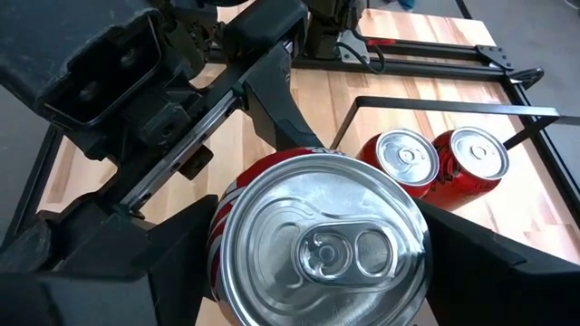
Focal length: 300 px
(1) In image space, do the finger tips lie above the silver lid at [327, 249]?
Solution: yes
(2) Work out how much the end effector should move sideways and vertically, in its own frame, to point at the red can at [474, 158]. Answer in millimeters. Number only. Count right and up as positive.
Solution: [147, -28]
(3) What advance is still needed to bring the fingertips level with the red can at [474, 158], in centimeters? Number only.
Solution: 13.5
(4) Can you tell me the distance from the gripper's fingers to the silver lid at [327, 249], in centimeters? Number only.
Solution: 2.6
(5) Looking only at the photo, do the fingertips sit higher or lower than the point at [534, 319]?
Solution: higher
